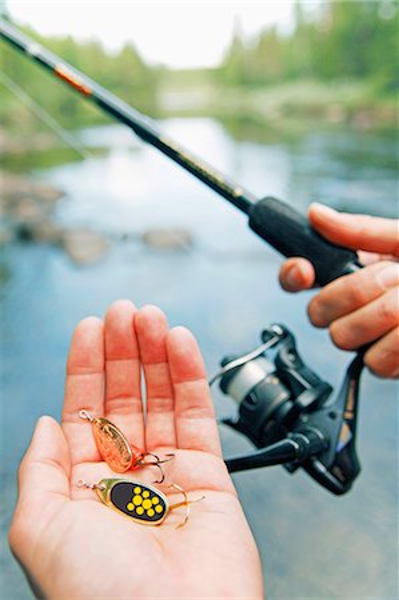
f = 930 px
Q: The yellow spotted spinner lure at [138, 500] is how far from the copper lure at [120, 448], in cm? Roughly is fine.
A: 4 centimetres.
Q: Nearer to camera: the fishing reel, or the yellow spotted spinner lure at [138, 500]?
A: The yellow spotted spinner lure.
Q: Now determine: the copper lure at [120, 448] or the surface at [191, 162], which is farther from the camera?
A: The surface at [191, 162].
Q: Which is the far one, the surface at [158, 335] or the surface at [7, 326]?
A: The surface at [7, 326].
